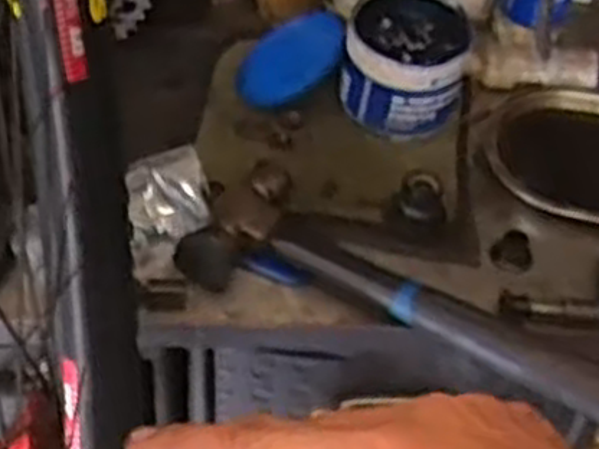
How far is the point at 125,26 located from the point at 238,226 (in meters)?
0.241

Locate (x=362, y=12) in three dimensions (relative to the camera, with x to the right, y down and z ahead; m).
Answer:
(0.054, -0.184, 0.914)

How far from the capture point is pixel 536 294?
0.818 m

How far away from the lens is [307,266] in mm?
759

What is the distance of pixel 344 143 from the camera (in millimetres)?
881

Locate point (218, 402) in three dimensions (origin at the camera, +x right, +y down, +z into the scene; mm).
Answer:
(-66, 144, 870)

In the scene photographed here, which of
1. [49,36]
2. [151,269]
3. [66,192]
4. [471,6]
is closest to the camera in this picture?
[49,36]

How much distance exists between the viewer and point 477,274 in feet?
2.608

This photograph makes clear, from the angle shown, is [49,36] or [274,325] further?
[274,325]

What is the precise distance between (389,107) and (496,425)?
0.557 m

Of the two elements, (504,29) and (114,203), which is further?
(504,29)

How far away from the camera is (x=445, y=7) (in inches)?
35.50

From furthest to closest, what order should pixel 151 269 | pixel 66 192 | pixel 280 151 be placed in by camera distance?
1. pixel 280 151
2. pixel 151 269
3. pixel 66 192

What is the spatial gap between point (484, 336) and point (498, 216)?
6.89 inches

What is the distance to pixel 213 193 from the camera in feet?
2.632

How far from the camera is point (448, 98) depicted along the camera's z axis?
88.3 cm

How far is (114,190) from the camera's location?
674 millimetres

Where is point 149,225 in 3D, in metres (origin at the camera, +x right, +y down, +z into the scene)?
(-0.113, 0.001, 0.796)

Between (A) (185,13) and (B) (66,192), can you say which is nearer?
(B) (66,192)

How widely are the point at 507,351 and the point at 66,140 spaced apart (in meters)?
0.319

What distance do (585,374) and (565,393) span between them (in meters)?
0.020

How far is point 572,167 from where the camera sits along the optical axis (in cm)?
134.2

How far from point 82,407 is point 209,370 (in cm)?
20.0
